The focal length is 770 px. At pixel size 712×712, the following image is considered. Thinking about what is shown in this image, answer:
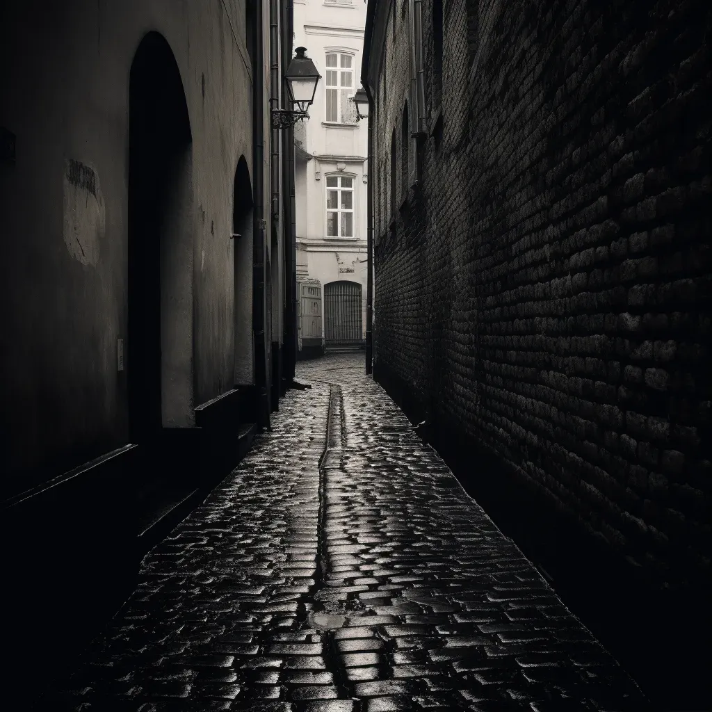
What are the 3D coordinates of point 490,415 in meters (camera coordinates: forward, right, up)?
(5.94, 1.03, -0.46)

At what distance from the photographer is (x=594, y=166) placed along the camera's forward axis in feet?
11.4

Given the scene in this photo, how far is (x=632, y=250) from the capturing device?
3.07 meters

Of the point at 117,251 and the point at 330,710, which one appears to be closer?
the point at 330,710

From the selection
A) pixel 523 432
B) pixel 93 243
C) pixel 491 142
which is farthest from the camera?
pixel 491 142

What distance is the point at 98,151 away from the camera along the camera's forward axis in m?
3.85

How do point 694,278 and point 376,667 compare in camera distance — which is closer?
point 694,278

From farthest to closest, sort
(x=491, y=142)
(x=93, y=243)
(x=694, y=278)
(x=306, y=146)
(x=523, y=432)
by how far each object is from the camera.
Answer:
1. (x=306, y=146)
2. (x=491, y=142)
3. (x=523, y=432)
4. (x=93, y=243)
5. (x=694, y=278)

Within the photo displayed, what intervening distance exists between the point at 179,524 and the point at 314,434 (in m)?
4.63

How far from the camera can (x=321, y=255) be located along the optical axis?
1199 inches

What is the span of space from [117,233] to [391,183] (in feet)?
39.2

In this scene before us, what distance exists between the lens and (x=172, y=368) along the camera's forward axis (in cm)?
607

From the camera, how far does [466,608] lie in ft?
12.5

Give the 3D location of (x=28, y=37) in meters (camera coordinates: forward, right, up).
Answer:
(2.97, -1.25, 1.22)

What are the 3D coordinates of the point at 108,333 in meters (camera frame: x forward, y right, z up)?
(4.00, -1.28, 0.12)

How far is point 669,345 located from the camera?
2738mm

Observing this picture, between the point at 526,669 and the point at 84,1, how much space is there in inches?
139

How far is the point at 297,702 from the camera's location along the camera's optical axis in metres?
2.84

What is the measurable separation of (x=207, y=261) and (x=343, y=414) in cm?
569

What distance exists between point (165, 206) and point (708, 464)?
4.71 metres

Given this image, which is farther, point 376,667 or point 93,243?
point 93,243

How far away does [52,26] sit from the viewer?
3.20 metres

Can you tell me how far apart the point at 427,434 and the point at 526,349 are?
4.61 metres
